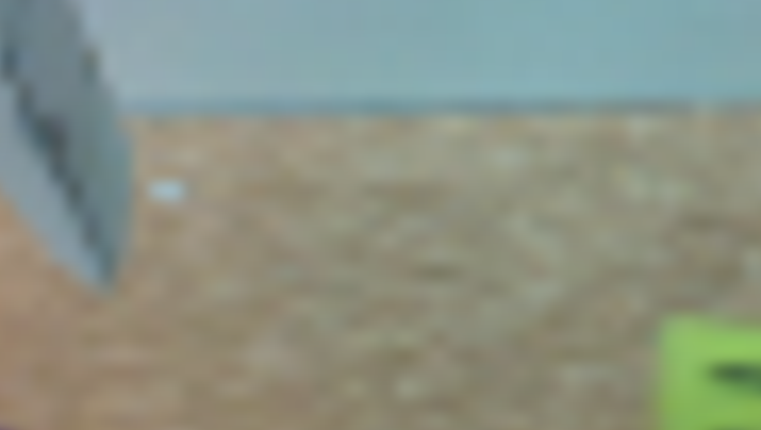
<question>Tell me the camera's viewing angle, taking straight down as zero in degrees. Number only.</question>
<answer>40</answer>
